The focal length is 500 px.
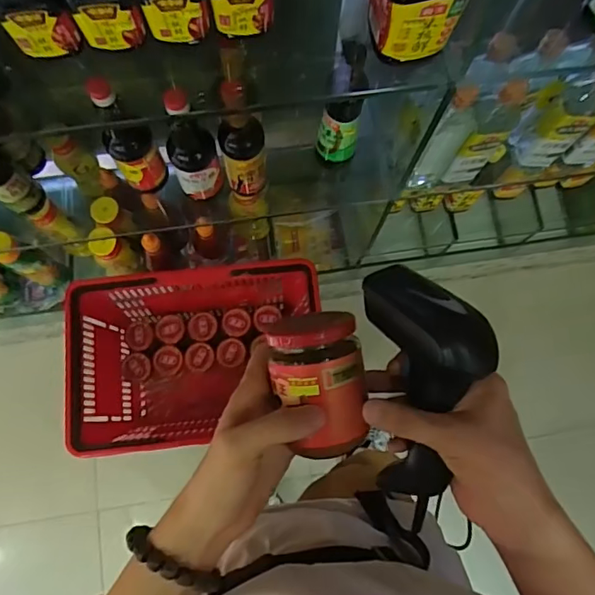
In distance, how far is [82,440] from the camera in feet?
3.06

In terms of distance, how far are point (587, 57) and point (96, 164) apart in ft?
3.12

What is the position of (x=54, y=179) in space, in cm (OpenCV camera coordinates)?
(-59.5, -28.9, 123.2)

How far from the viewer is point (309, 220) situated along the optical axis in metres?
1.36

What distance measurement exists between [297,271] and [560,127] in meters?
0.52

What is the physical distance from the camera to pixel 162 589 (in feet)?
1.08

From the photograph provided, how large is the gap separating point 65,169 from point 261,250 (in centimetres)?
55.8

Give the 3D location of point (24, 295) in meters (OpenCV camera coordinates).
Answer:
(-0.727, -0.004, 1.341)

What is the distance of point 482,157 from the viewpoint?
0.78m

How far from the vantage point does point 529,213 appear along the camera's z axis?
54.76 inches

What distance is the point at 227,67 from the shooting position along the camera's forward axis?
0.62 m

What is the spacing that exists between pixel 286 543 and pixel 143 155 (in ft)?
1.93

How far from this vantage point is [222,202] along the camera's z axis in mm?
1037

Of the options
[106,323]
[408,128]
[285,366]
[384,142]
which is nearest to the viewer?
[285,366]

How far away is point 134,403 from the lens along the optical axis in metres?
1.15

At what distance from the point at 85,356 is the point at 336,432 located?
76.0 centimetres

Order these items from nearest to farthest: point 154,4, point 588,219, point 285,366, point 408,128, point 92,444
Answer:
point 285,366 < point 154,4 < point 408,128 < point 92,444 < point 588,219

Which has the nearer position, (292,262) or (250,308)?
(292,262)

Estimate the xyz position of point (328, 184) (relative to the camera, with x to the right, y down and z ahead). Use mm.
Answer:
(91, -338, 1503)

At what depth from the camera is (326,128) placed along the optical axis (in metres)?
0.77

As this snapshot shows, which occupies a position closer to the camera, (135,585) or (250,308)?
(135,585)

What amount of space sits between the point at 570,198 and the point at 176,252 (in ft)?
3.87

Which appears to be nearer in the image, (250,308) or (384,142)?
(384,142)
